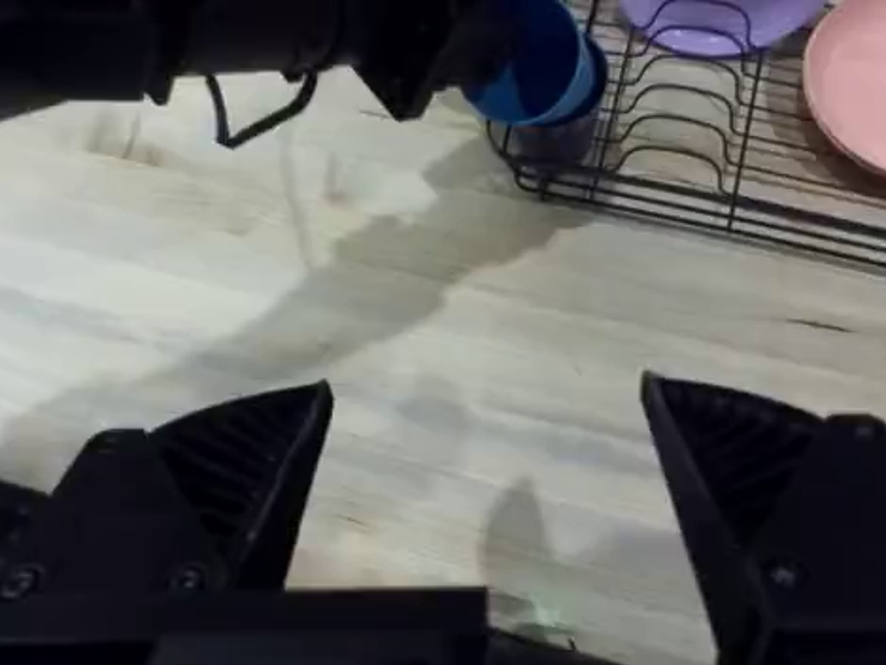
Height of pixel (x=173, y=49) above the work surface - 32.5 cm
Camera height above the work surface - 53.9 cm
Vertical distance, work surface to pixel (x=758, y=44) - 2.5 cm
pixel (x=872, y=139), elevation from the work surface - 2.6 cm
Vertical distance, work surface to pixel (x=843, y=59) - 3.1 cm
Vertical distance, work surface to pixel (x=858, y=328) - 0.0 cm
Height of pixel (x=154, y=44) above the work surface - 33.2 cm
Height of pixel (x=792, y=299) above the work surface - 0.0 cm
